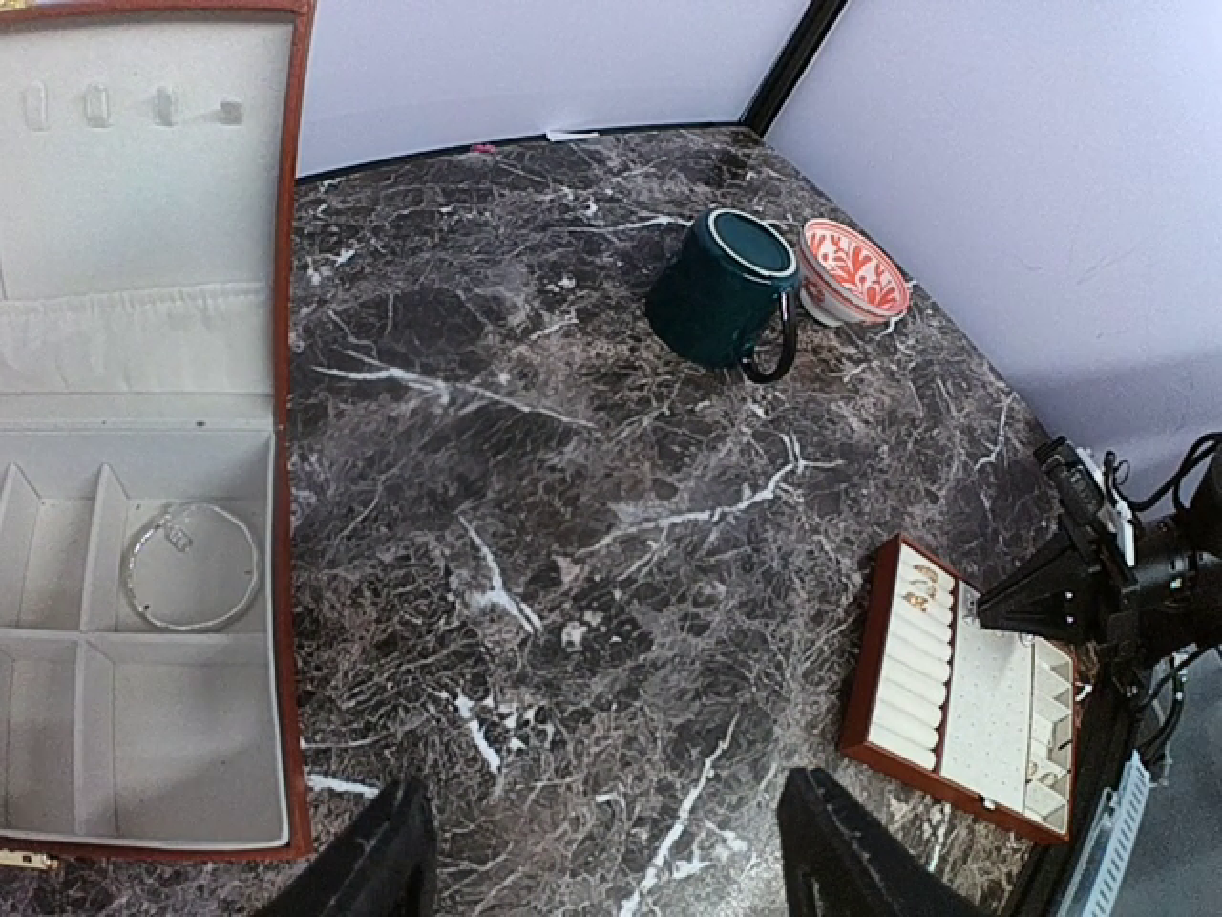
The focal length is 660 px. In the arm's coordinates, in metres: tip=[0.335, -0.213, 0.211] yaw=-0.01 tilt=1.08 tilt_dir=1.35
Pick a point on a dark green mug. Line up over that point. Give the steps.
Dark green mug: pixel (732, 276)
Where the gripper would land: (442, 842)
Offset right in the picture ≈ 0.134 m
Offset up in the picture ≈ 0.320 m
Picture right, in the arm's axes = (cos(yaw), sin(yaw)) = (cos(-0.01), sin(-0.01)) = (1.000, -0.010)
Picture up, in the arm's axes = (-sin(yaw), cos(yaw)) = (0.010, 1.000)
Move = offset right * picture right + offset up * picture up = 0.134 * (1.000, -0.010) + 0.320 * (0.010, 1.000) = (0.137, 0.319) m
Goal = tip + move = (0.335, -0.213) + (0.137, 0.319) = (0.472, 0.106) m
Distance to move = sqrt(0.137^2 + 0.319^2) = 0.347 m
Lined up before moving (within 0.02 m)? 0.347 >= 0.02, so no
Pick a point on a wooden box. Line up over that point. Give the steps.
Wooden box: pixel (961, 707)
Where the gripper would land: (442, 842)
Offset right in the picture ≈ 0.305 m
Offset up in the picture ≈ 0.065 m
Picture right, in the arm's axes = (cos(yaw), sin(yaw)) = (cos(-0.01), sin(-0.01)) = (1.000, -0.010)
Picture up, in the arm's axes = (-sin(yaw), cos(yaw)) = (0.010, 1.000)
Move = offset right * picture right + offset up * picture up = 0.305 * (1.000, -0.010) + 0.065 * (0.010, 1.000) = (0.306, 0.062) m
Goal = tip + move = (0.335, -0.213) + (0.306, 0.062) = (0.641, -0.151) m
Distance to move = sqrt(0.306^2 + 0.062^2) = 0.312 m
Lined up before moving (within 0.02 m)? 0.312 >= 0.02, so no
